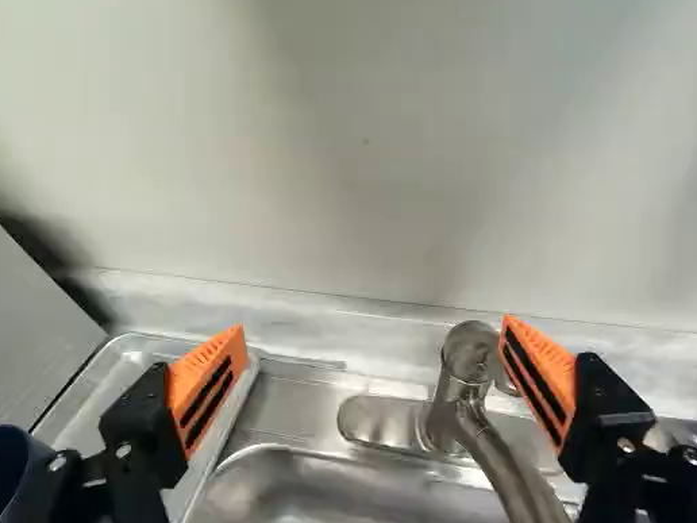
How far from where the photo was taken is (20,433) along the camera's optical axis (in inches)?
9.97

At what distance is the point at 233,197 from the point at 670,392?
22.10 inches

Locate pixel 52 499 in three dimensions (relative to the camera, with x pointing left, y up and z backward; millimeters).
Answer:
(84, -68, -96)

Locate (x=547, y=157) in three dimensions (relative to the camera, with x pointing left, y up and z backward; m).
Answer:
(-0.160, 0.084, -0.248)

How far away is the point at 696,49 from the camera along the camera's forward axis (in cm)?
18.1

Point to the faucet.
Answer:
(466, 387)

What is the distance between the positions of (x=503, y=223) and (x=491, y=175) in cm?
5.4

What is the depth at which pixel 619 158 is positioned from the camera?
23.6 cm

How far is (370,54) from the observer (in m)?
0.229

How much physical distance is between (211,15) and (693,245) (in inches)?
17.53

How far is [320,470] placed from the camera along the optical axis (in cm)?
38.4

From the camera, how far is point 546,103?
8.77 inches

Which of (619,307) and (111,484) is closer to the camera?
(111,484)

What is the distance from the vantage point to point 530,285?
34.4 cm

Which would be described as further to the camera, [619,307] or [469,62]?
[619,307]

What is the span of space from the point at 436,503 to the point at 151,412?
38.1 centimetres

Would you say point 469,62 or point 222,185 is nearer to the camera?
point 469,62

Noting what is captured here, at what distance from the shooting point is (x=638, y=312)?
0.337 m
